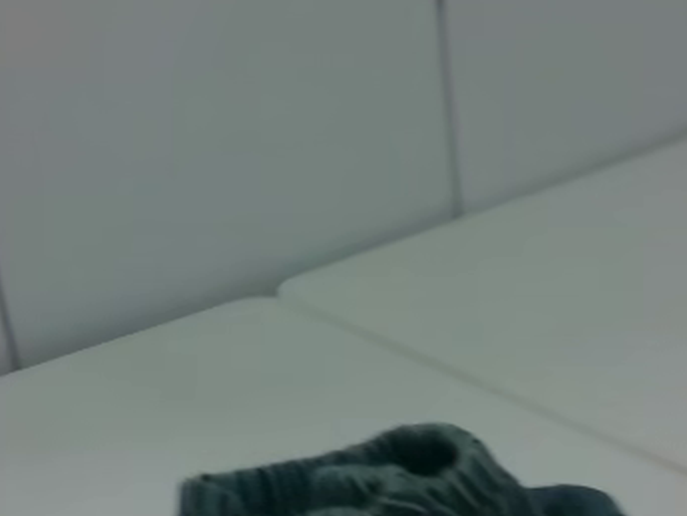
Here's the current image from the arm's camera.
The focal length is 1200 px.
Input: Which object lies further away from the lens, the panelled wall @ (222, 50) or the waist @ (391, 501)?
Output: the panelled wall
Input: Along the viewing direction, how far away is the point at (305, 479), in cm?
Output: ~48.1 cm
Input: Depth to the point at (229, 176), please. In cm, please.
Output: ~83.6 cm
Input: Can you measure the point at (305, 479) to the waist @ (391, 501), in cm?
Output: ~5.0 cm
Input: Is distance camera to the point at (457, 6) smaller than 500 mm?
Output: no
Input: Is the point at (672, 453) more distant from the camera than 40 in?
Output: no
